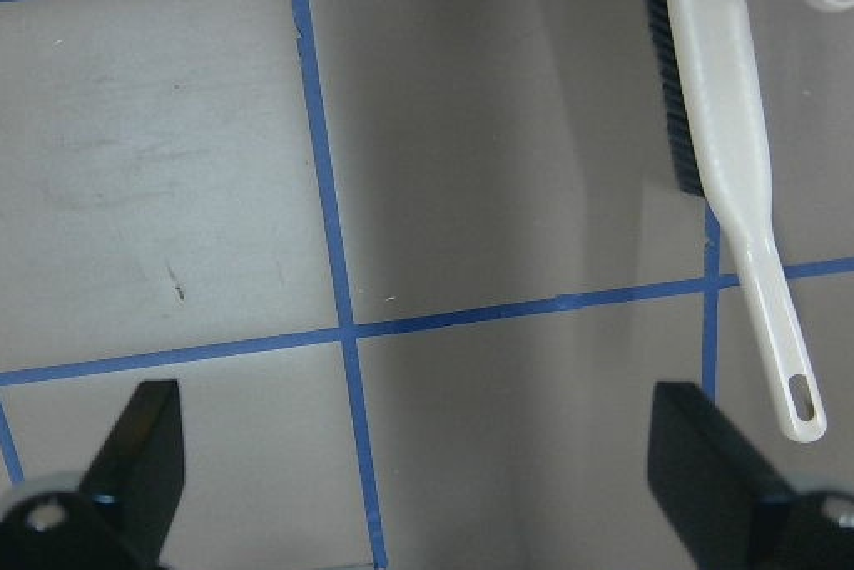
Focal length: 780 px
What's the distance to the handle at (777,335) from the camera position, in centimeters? approx. 43.8 cm
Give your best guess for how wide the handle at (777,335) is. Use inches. approx. 0.9 in
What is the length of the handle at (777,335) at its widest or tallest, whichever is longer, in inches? approx. 4.6 in
